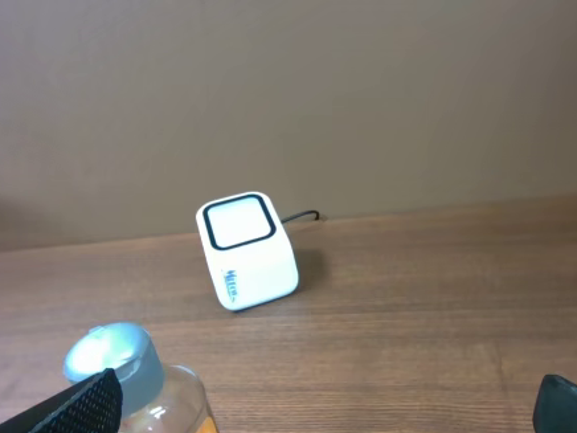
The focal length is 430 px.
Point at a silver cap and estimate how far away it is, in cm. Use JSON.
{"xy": [115, 346], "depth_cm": 16.0}
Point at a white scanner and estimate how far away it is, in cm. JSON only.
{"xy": [248, 250], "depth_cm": 45.2}
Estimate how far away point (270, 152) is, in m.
0.600
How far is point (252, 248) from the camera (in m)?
0.453
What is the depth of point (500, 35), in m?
0.499
